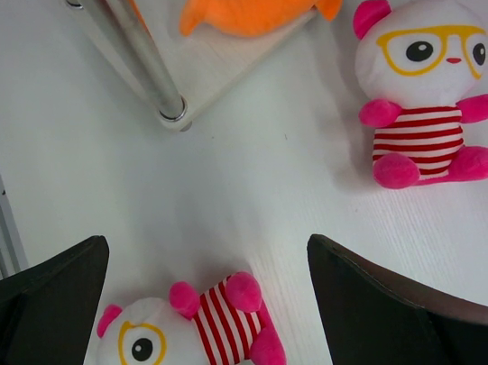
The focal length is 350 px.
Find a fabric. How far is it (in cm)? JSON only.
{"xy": [228, 330], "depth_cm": 35.1}
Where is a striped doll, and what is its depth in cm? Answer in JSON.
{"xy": [158, 345], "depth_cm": 33.6}
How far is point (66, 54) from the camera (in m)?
0.438
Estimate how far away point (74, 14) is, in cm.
37.3
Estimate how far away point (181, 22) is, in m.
0.342
